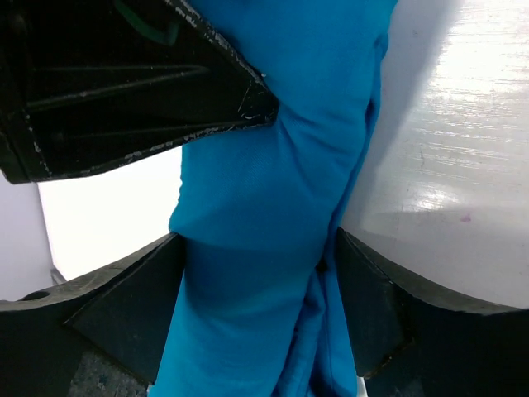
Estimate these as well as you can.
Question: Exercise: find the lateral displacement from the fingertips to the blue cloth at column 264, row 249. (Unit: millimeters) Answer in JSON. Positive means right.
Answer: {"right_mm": 3}

